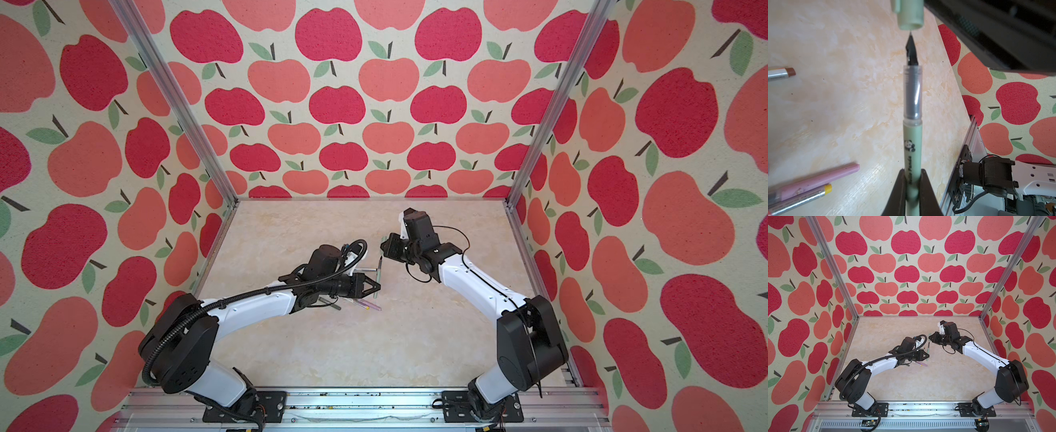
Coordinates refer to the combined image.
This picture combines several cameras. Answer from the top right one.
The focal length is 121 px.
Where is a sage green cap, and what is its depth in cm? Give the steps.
Position in the image: (909, 16)
Edge pixels: (897, 15), (923, 15)
Apparent span = 923 - 897 = 26 px
Real span ~ 1.3 cm
Depth = focal length * real span / apparent span = 121 * 1.3 / 26 = 6.1 cm
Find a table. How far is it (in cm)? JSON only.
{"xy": [816, 102], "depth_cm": 16.4}
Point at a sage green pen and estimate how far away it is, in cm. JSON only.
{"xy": [912, 142], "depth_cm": 7.1}
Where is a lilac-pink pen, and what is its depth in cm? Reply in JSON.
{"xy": [822, 177], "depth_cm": 14.8}
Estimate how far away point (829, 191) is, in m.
0.150
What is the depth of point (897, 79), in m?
0.282
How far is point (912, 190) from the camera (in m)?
0.080
